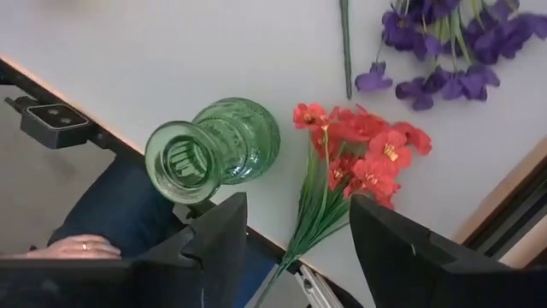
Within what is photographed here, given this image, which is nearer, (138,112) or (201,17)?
(201,17)

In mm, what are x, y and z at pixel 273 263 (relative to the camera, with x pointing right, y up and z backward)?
(-1, -122, -314)

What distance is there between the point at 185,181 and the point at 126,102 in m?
0.20

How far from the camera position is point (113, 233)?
51.9 centimetres

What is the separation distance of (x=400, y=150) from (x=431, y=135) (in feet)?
0.15

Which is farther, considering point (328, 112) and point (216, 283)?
point (328, 112)

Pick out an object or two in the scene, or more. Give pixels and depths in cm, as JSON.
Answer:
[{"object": "red flower sprig", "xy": [363, 162], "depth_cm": 21.7}, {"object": "green vase", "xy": [214, 150], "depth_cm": 15.8}]

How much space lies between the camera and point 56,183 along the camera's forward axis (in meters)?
1.50

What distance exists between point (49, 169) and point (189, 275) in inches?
74.50

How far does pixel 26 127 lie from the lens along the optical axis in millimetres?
289

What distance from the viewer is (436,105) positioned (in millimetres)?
236

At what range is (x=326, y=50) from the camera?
249 millimetres

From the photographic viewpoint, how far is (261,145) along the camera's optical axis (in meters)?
0.22

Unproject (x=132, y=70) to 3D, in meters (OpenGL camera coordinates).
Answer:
(-0.155, 0.093, -0.300)

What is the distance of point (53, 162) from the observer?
1478 mm

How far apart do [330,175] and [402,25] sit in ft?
0.43

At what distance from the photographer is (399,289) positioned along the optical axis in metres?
0.07

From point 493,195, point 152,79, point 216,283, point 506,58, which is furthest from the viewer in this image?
point 152,79
